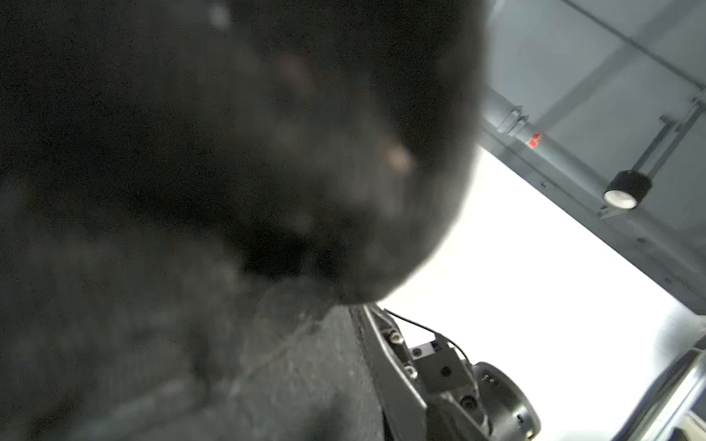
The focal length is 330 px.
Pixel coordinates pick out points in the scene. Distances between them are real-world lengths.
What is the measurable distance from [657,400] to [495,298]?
0.315 m

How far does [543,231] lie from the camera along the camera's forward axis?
2.461ft

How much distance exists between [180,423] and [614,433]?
866 mm

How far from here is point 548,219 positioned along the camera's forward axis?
757 millimetres

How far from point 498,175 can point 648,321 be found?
38.2cm

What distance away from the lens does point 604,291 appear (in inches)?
28.68

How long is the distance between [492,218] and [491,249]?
63 millimetres

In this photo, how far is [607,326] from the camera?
0.713 metres

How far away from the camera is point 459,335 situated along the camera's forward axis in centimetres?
69.4

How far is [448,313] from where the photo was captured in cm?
70.2

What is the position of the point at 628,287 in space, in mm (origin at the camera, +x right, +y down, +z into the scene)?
(542, 127, 733)

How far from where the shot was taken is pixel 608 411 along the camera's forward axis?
2.223 feet

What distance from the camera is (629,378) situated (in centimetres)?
69.3

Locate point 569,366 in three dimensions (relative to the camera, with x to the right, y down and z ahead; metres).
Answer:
(0.413, 0.266, 0.692)

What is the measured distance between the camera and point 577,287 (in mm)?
727

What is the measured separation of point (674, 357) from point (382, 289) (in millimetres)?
898

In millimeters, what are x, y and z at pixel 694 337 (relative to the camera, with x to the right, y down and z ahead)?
(647, 212, 719)
